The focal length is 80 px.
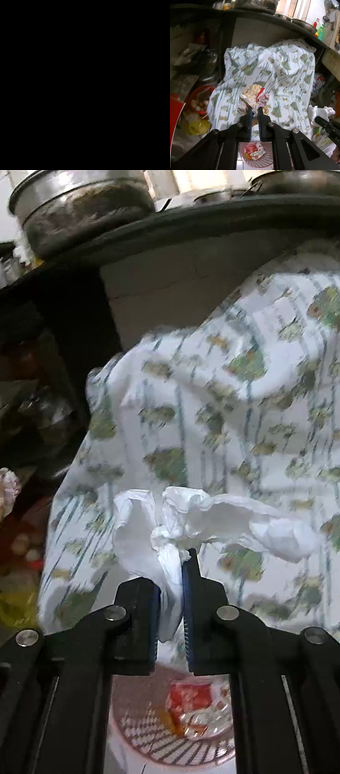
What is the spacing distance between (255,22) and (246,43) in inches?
9.84

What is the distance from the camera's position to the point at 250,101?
0.132 metres

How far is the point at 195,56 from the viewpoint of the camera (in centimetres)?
41.1

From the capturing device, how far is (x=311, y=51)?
1.569 ft

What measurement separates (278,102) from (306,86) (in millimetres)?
282

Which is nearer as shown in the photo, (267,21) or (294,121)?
(294,121)

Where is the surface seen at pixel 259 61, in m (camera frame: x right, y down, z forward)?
(0.020, -0.099, 0.327)

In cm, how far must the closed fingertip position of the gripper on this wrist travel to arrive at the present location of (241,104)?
2.5

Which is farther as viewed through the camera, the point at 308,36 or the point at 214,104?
the point at 308,36

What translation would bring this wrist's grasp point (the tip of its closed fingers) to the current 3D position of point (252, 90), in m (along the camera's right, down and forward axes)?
(-0.004, -0.030, 0.012)

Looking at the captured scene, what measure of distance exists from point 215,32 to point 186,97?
47.4 cm

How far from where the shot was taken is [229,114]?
35.6 centimetres

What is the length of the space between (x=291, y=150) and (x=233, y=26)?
0.803 m

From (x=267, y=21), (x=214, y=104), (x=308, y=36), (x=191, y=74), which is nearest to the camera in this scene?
(x=214, y=104)

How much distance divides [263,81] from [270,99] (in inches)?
5.77

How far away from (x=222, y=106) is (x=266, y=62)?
301 mm

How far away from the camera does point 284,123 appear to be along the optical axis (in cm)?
37.6

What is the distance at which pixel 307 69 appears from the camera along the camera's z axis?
502 millimetres

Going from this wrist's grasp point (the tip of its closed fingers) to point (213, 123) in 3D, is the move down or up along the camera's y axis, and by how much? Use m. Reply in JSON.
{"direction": "down", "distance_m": 0.137}

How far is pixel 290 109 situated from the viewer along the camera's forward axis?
1.510ft

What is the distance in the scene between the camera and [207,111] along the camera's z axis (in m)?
0.384

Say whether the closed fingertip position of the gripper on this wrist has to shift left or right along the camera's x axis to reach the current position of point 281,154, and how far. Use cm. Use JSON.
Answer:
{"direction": "right", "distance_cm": 1.9}

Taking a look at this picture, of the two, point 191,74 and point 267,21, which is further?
point 267,21

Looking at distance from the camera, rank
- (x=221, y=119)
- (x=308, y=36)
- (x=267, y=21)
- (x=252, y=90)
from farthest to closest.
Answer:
(x=267, y=21) > (x=308, y=36) > (x=221, y=119) > (x=252, y=90)

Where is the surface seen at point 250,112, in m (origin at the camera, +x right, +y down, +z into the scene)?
(-0.006, 0.037, 0.103)

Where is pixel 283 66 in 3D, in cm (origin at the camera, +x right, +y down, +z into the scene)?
(15.1, -10.1, 40.3)

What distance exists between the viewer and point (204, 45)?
1.617 feet
